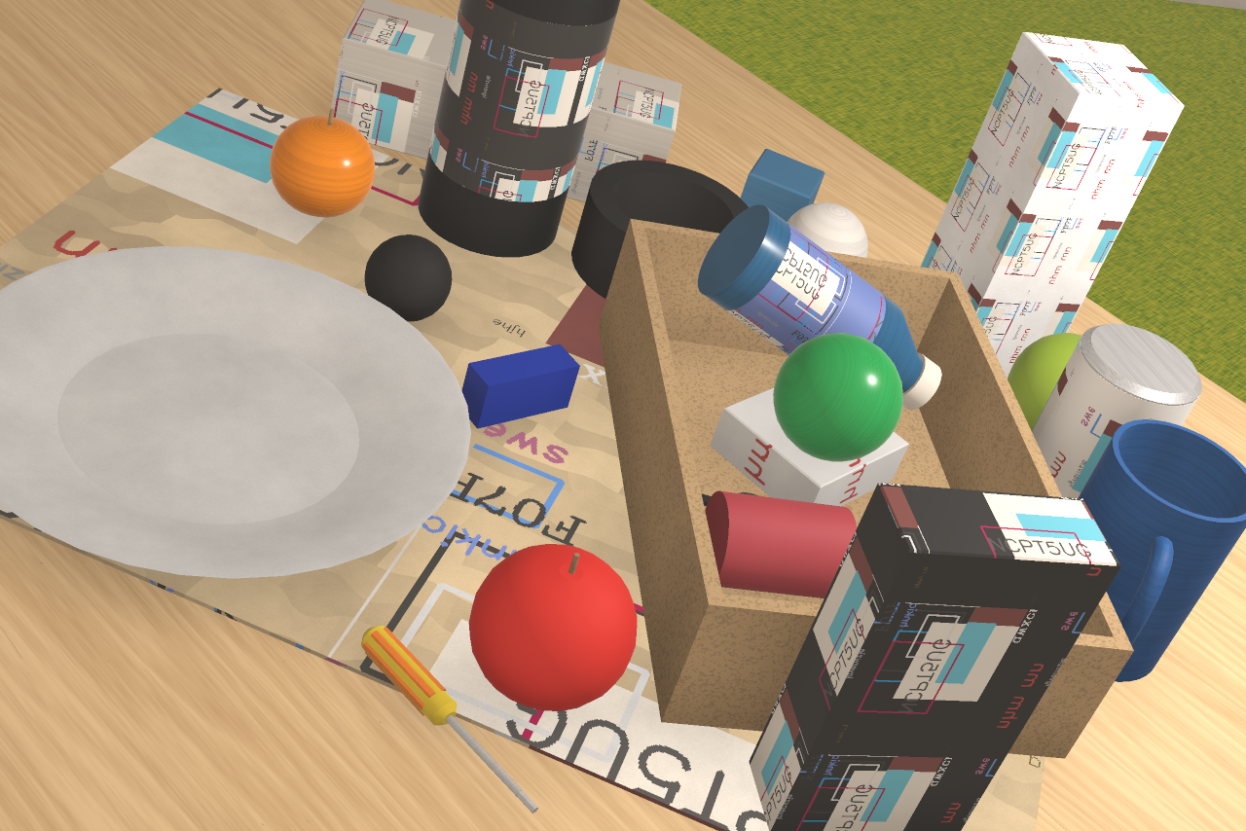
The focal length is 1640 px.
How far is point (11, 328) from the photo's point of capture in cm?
79.9

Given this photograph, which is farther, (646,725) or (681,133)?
(681,133)

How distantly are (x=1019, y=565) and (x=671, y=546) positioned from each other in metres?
0.187

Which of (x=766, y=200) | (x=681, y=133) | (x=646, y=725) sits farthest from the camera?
(x=681, y=133)

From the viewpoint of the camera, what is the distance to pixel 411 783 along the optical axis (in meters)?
0.671

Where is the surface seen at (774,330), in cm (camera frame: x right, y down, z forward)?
(8.1, -4.5, 87.3)

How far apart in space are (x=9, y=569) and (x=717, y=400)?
1.295 feet

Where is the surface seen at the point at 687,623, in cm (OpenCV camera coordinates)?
(2.8, 9.0, 71.0)

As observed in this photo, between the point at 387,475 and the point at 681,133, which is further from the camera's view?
the point at 681,133

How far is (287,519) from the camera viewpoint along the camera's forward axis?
76.1 cm

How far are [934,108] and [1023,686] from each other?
265.8 centimetres

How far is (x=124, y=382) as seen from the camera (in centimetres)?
80.8

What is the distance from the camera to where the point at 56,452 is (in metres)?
0.755

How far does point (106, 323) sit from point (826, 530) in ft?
1.238

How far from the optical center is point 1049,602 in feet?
2.065

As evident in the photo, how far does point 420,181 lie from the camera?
103.5cm

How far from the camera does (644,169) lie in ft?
3.348
